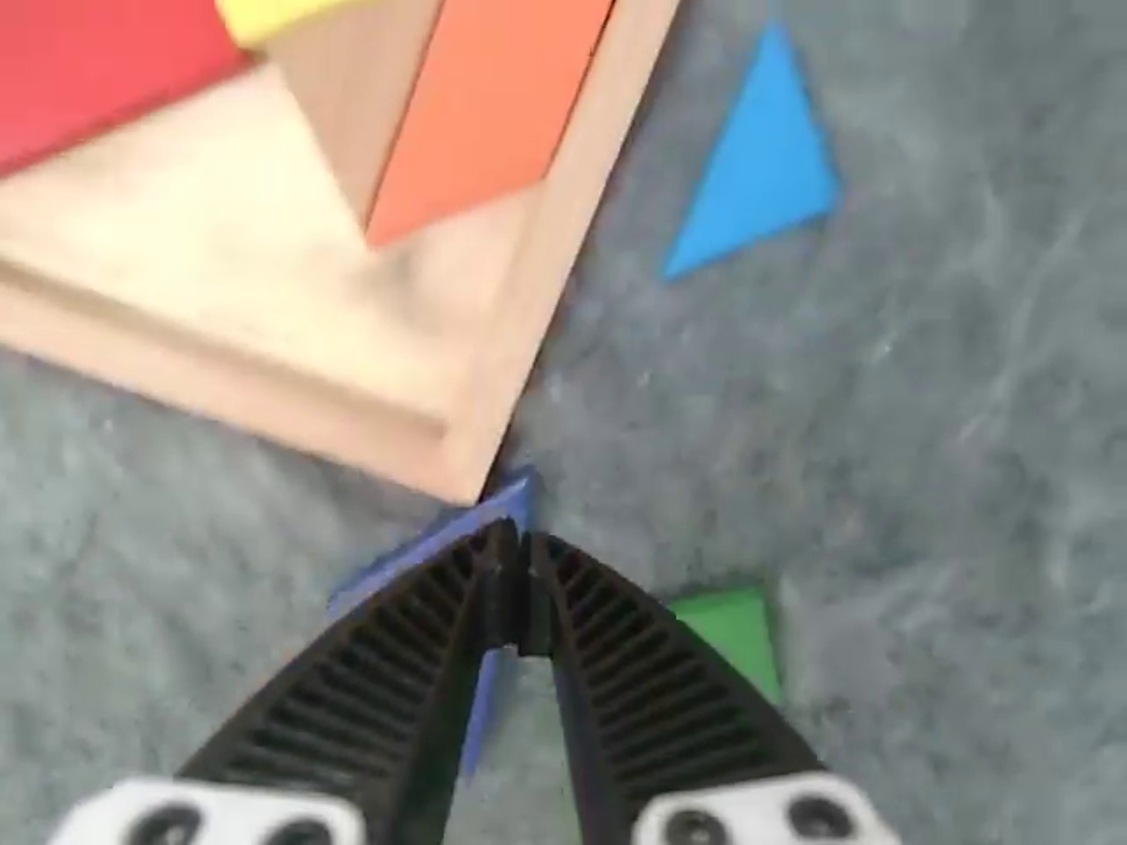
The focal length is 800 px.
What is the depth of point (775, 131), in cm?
14.3
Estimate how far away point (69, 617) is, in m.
0.160
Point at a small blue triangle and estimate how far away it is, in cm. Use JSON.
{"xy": [768, 180], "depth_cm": 14.5}
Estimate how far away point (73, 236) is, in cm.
14.3
